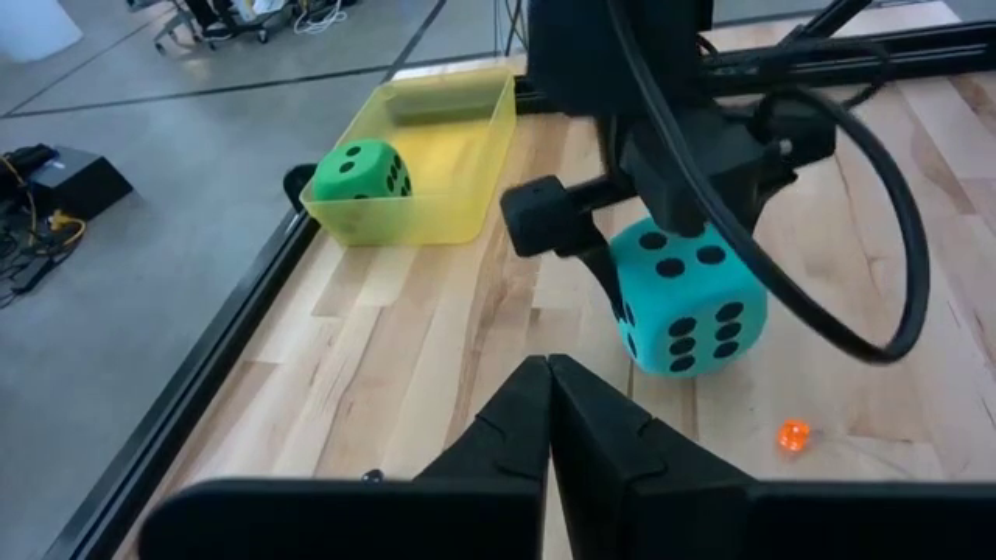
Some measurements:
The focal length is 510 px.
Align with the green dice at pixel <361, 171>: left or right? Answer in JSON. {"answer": "left"}
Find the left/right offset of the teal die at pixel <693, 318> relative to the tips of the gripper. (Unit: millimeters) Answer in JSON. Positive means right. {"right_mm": 98}
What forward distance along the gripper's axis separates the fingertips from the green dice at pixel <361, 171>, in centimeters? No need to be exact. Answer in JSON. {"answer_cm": 40}
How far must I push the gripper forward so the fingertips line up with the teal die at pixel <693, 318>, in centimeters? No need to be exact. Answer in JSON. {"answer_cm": 17}
